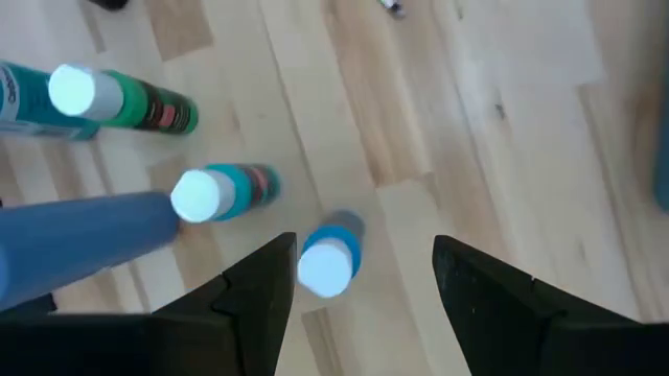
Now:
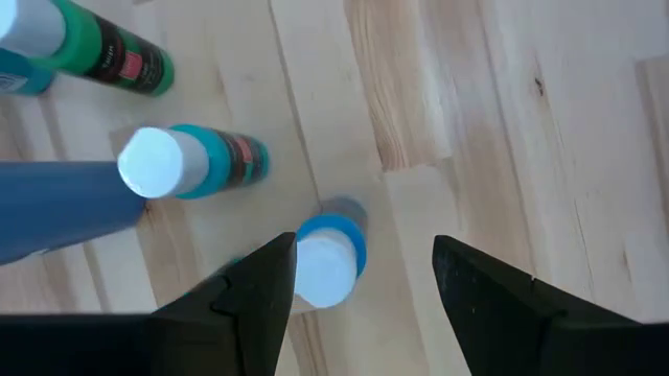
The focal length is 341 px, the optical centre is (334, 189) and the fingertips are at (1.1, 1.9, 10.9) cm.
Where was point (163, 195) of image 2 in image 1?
[203, 220]
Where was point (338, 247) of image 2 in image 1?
[337, 252]
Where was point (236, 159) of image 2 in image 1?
[255, 186]
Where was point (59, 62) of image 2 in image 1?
[118, 120]
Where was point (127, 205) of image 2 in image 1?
[164, 227]
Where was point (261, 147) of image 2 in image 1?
[273, 172]
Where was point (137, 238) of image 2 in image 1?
[173, 254]
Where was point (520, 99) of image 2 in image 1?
[485, 122]
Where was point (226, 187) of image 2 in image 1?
[248, 209]
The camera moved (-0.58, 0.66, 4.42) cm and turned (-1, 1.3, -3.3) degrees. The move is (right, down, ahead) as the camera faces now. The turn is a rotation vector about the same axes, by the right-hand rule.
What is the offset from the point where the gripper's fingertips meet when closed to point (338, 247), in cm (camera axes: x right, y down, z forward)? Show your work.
Same point in image 1: (337, 252)
Lens distortion: small, but the shift is too small to rely on once the turn is undone
Depth ≈ 12.5 cm
Right of the camera = (x - centre x) * depth / focal length = (338 - 334) * 12.5 / 341 = 0.1 cm
Down from the camera = (y - centre y) * depth / focal length = (247 - 189) * 12.5 / 341 = 2.1 cm
From the fingertips = (right, down, depth) - fingertips = (0.1, 2.1, 12.5) - (1.1, 1.9, 10.9) = (-1.0, 0.2, 1.6) cm
Between the fingers? maybe
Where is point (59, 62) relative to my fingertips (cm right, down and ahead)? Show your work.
Same point in image 1: (118, 120)
Lens distortion: small
Without the rotation = (118, 120) rotated by (1, -1.3, 3.3) degrees = (111, 100)
Parallax in x = 111 - 59 = 52 px
Pixels from centre = 111 - 334 = -223 px
Depth = (focal length * move right - pixels from centre * move ahead) / parallax = (341 * (-0.58) - (-223) * 4.42) / 52 = (-197.78 - (-985.66)) / 52 = 787.88 / 52 = 15.2 cm
Right of the camera ≈ -12.5 cm
Down from the camera ≈ -5.8 cm
From the fingertips = (right, down, depth) - fingertips = (-12.5, -5.8, 15.2) - (1.1, 1.9, 10.9) = (-13.6, -7.7, 4.3) cm
Between the fingers? no
